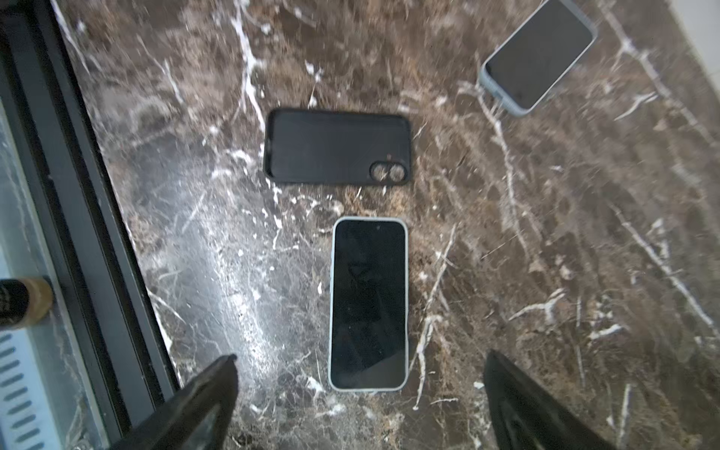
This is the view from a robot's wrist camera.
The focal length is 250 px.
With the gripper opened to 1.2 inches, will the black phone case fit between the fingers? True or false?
false
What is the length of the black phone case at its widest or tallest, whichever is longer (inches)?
roughly 6 inches
